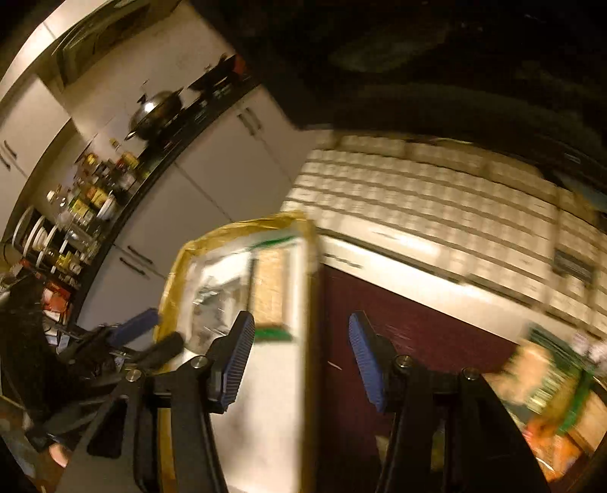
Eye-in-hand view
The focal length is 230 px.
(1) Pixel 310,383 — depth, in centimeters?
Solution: 15.0 centimeters
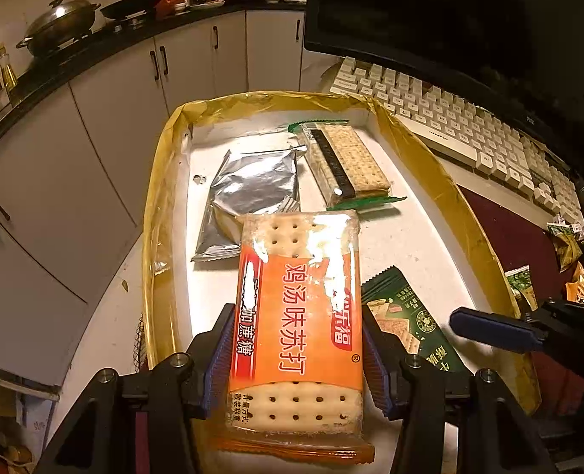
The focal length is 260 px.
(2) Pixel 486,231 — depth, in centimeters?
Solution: 19.9 centimeters
